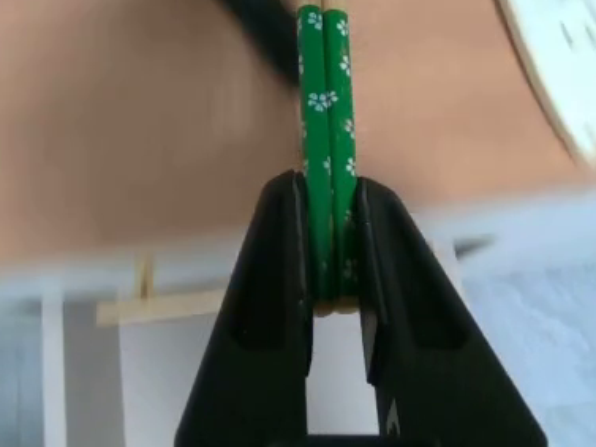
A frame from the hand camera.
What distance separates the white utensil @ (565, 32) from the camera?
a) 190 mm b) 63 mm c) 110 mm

a)

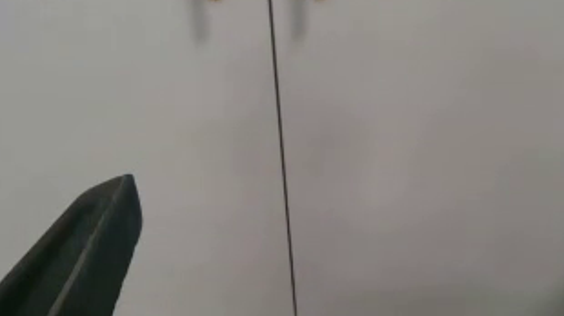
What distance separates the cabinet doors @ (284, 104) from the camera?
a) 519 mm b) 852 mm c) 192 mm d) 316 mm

a)

